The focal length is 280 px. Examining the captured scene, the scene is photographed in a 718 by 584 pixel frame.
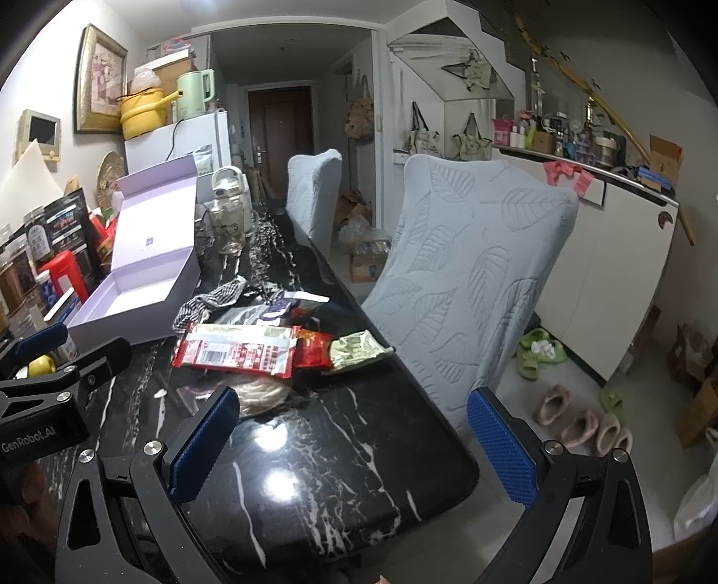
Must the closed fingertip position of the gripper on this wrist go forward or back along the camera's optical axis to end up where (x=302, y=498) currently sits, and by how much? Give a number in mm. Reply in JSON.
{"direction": "forward", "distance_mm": 41}

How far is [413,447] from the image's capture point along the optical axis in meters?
0.207

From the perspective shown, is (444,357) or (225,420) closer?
(225,420)

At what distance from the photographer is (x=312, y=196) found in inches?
27.37

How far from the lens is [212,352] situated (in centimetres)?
25.5

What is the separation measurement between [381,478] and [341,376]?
0.119 m

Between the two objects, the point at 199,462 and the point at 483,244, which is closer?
the point at 199,462

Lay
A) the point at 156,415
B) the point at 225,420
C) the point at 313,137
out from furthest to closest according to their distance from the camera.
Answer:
the point at 313,137, the point at 156,415, the point at 225,420

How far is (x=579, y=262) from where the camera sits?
102.0 cm

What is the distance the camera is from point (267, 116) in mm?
3124

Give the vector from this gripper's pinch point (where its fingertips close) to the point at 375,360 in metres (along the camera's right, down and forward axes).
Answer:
(0.022, 0.019, 0.151)

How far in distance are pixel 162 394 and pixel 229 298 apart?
147 mm

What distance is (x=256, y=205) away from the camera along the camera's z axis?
1.042 meters

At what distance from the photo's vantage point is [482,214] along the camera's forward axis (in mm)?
470

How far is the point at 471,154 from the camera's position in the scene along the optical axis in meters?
2.056

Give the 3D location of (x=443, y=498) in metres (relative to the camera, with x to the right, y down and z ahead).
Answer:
(0.069, 0.147, 0.166)

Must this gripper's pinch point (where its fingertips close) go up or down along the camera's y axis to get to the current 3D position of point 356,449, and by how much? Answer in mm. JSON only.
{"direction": "down", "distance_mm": 83}

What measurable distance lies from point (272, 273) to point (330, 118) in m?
3.512

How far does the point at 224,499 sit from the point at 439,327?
1.531 ft

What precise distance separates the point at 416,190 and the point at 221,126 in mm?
951

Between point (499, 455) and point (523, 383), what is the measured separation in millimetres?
1342

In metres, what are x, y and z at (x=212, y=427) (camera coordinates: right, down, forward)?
(-0.050, 0.043, 0.082)

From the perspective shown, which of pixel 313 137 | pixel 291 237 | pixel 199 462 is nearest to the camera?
pixel 199 462

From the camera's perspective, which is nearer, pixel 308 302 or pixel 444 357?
pixel 308 302

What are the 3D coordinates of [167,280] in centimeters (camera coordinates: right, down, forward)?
(-39.4, -5.3, 48.8)

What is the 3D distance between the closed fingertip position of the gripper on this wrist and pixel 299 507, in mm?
125

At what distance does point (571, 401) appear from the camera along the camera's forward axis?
96.6 cm
